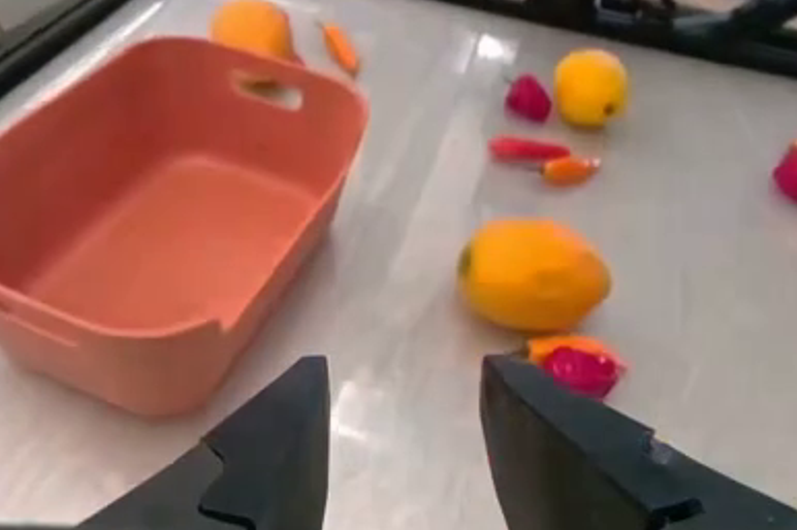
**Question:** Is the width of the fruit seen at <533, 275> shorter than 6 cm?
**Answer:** No.

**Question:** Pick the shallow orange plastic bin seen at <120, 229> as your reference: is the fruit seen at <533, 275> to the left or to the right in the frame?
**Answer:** Right.

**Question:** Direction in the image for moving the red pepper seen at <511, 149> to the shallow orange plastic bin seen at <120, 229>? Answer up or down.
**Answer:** Down.

